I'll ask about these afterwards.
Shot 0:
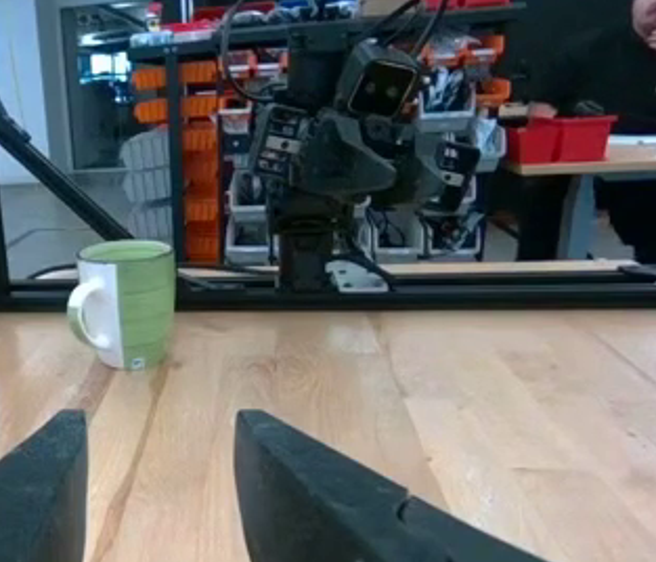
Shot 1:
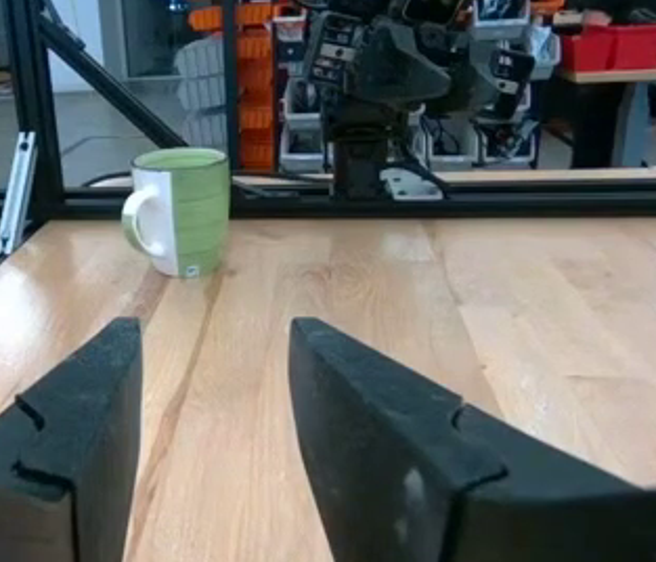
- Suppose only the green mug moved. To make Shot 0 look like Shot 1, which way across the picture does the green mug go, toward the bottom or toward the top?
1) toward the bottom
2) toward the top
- 2
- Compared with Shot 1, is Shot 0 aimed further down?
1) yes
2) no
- 2
